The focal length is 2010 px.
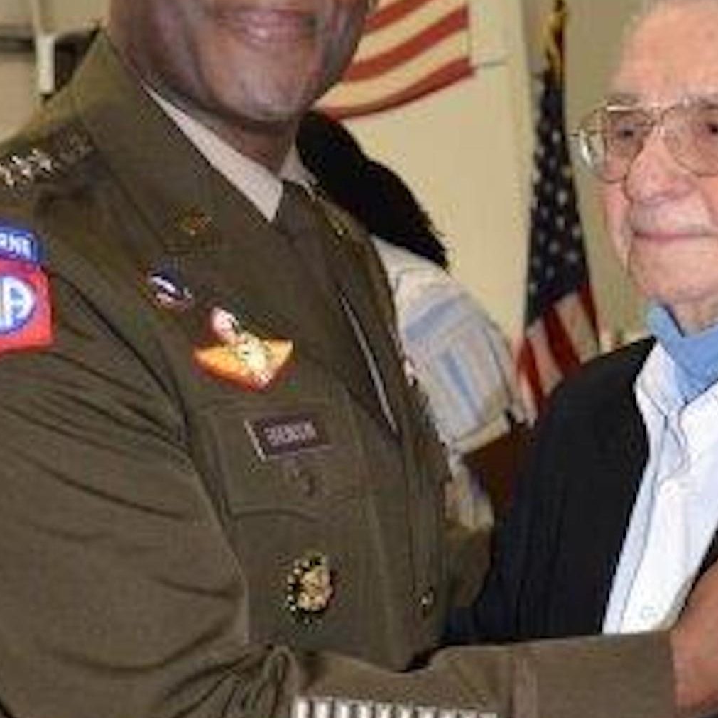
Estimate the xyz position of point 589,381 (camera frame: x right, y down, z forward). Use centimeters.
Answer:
(19, 2, 165)

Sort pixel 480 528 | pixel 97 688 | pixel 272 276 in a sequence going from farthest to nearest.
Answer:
pixel 480 528, pixel 272 276, pixel 97 688

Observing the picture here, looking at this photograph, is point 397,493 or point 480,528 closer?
point 397,493

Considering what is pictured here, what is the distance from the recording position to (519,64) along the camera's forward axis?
7415mm

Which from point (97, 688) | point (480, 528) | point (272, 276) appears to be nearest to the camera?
point (97, 688)

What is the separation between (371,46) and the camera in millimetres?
8455

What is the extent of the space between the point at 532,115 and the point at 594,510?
612 cm

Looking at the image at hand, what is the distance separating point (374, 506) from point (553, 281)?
182 inches

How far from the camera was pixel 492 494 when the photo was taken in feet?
11.1

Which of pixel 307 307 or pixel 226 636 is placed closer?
pixel 226 636

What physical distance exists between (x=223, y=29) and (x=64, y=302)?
11.4 inches

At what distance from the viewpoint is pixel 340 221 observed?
1721 mm

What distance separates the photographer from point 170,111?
1.52 metres

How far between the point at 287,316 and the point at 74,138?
7.7 inches

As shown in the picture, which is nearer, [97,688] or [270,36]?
[97,688]

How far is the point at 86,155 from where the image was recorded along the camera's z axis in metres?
1.46

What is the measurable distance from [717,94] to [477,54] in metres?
6.43

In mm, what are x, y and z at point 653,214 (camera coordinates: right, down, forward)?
(200, -98, 1361)

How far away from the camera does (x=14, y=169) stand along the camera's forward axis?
4.60 feet

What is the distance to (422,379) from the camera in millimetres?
3031

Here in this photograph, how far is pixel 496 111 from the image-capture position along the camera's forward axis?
24.9ft

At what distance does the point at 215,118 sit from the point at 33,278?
28cm

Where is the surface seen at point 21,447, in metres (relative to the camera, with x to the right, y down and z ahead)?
(-0.21, 0.06, 1.26)
